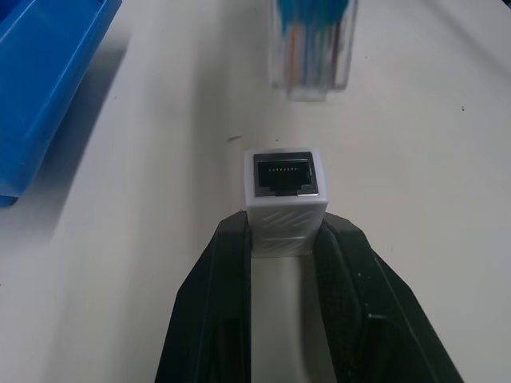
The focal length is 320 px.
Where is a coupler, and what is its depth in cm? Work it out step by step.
Position in the image: (285, 200)
Opposite edges: (246, 204), (327, 200)
Size in pixels = sqrt((327 - 246)**2 + (204 - 200)**2) = 81 px
Actual size ~ 2.0 cm
Depth = focal length * actual size / size in pixels = 320 * 2.0 / 81 = 7.9 cm
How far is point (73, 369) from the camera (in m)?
0.085
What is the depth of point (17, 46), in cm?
9.5
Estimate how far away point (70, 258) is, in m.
0.104
